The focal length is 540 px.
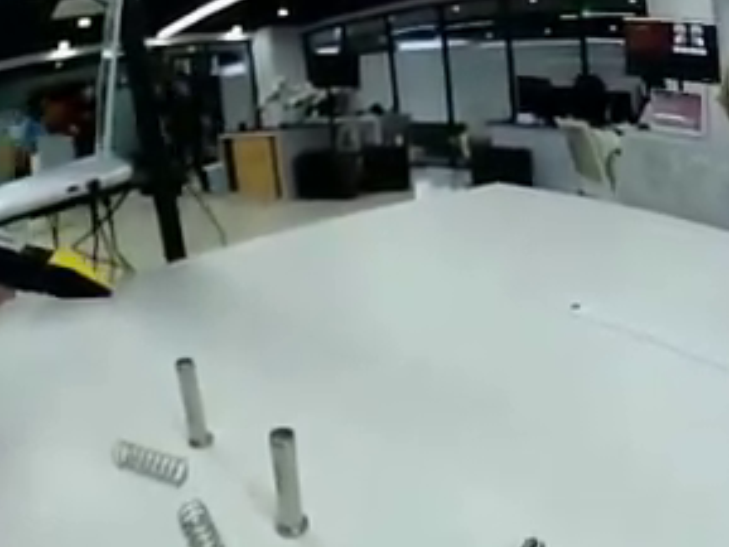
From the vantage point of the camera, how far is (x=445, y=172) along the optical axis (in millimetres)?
5416

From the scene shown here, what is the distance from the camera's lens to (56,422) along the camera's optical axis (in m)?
0.333

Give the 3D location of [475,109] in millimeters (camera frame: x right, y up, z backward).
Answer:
(1250, 1781, -5561)

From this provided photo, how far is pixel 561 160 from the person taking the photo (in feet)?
14.841

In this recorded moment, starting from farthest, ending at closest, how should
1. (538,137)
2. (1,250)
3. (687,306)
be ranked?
(538,137) > (687,306) > (1,250)

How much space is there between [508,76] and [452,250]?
524.2cm

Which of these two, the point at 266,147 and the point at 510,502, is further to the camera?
the point at 266,147

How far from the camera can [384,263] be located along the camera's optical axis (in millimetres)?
668

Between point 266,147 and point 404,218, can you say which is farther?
point 266,147

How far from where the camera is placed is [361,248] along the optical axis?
745 mm

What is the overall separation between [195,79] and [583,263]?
5.710m

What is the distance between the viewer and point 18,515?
0.236m

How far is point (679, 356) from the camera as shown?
0.406m

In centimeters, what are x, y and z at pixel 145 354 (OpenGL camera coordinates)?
(-19.3, -6.9, -44.2)

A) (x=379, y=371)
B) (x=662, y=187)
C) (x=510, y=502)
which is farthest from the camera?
(x=662, y=187)

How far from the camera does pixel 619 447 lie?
29.5cm

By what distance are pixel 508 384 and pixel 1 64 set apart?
5945 mm

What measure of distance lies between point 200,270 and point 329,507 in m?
0.488

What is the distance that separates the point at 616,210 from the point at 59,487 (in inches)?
41.74

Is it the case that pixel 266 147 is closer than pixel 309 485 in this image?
No

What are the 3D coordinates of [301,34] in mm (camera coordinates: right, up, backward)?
(-590, 2830, -5836)

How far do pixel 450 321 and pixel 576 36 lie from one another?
5475 millimetres

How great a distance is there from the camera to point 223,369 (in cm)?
41.1
